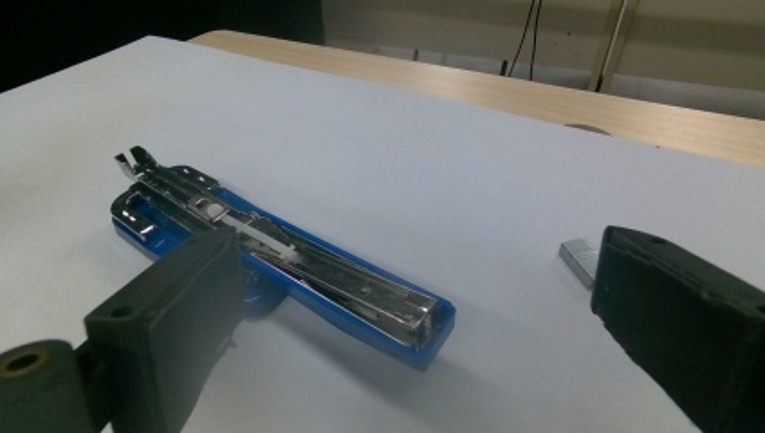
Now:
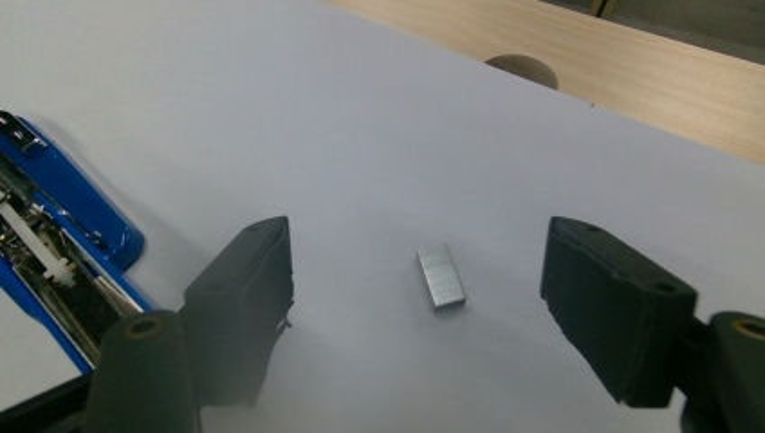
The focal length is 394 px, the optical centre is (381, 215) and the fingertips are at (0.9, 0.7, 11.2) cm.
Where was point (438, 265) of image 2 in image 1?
[583, 251]
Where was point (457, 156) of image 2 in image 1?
[568, 183]
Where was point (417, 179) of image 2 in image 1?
[540, 199]
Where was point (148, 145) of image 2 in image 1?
[300, 187]
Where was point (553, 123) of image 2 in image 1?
[633, 159]
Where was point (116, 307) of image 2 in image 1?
[355, 273]
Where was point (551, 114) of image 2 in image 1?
[628, 154]
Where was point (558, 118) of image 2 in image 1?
[636, 155]
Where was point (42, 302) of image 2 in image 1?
[286, 274]
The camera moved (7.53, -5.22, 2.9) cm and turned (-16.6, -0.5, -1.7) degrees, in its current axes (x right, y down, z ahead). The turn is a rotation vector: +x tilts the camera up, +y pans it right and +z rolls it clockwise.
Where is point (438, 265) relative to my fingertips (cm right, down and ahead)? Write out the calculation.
Same point in image 1: (583, 251)
Lens distortion: small
With the camera's turn undone = (583, 251) rotated by (16.6, 0.5, 1.7) degrees = (591, 142)
Parallax in x = 591 - 438 = 153 px
Pixels from centre = 591 - 381 = 210 px
Depth = (focal length · move right - pixels from centre · move ahead) / parallax = (394 · 7.53 - 210 · 2.9) / 153 = (2966.82 - 609) / 153 = 2357.82 / 153 = 15.4 cm
Right of the camera = (x - centre x) · depth / focal length = (438 - 381) · 15.4 / 394 = 2.2 cm
Down from the camera = (y - centre y) · depth / focal length = (265 - 215) · 15.4 / 394 = 2.0 cm
From the fingertips = (right, down, depth) - fingertips = (2.2, 2.0, 15.4) - (0.9, 0.7, 11.2) = (1.3, 1.3, 4.2) cm
Between the fingers? no
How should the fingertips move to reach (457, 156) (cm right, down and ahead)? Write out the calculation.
Same point in image 1: (568, 183)
Lens distortion: small
With the camera's turn undone = (568, 183) rotated by (16.6, 0.5, 1.7) degrees = (588, 68)
Parallax in x = 588 - 457 = 131 px
Pixels from centre = 588 - 381 = 207 px
Depth = (focal length · move right - pixels from centre · move ahead) / parallax = (394 · 7.53 - 207 · 2.9) / 131 = (2966.82 - 600.3) / 131 = 2366.52 / 131 = 18.1 cm
Right of the camera = (x - centre x) · depth / focal length = (457 - 381) · 18.1 / 394 = 3.5 cm
Down from the camera = (y - centre y) · depth / focal length = (156 - 215) · 18.1 / 394 = -2.7 cm
From the fingertips = (right, down, depth) - fingertips = (3.5, -2.7, 18.1) - (0.9, 0.7, 11.2) = (2.6, -3.4, 6.9) cm
Between the fingers? no
